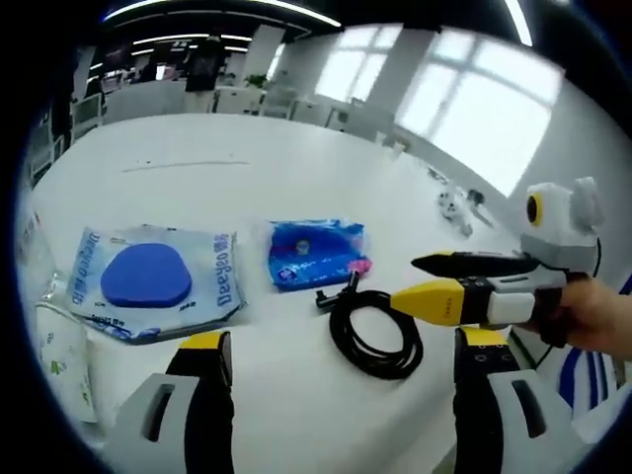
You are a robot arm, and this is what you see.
Q1. From where the camera is, is the point at (259, 332) the more distant one compared to the point at (503, 342)? Write 1 for yes and 0 for no.
A1. 1

Q2. From where the camera is, is the point at (325, 144) the more distant one compared to the point at (267, 245)? Write 1 for yes and 0 for no.
A2. 1

Q3. From where the camera is, is the point at (388, 309) the more distant one compared to the point at (315, 174)? Write 1 for yes and 0 for no.
A3. 0

Q4. Give me the range from the camera to the point at (276, 251). Roughly is fine.
A4. Approx. 9 inches.

Q5. how far apart the point at (503, 342) and the point at (315, 174)
Roughly is fine.
A5. Approx. 18 inches.

